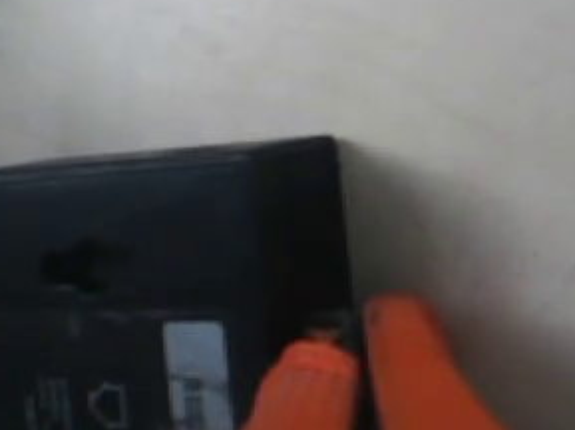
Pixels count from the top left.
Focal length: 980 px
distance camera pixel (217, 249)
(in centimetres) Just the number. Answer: 11.0
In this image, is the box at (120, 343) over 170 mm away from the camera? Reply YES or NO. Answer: NO
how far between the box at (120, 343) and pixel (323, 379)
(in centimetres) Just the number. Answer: 3.0
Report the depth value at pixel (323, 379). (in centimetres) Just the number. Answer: 9.9
